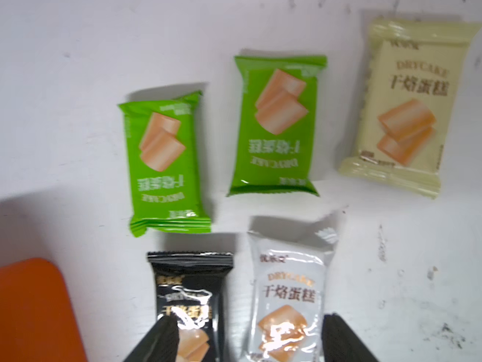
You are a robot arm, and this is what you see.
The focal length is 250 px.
Which should be considered farther from the gripper's fingertips, the white cookie packet near 284,344 or the pale yellow packet near 420,51?
(1) the pale yellow packet
(2) the white cookie packet
Answer: (1)
The black packet near 189,273 vs. the green packet near 280,89: which is farther from the gripper fingertips?
(1) the green packet
(2) the black packet
Answer: (1)
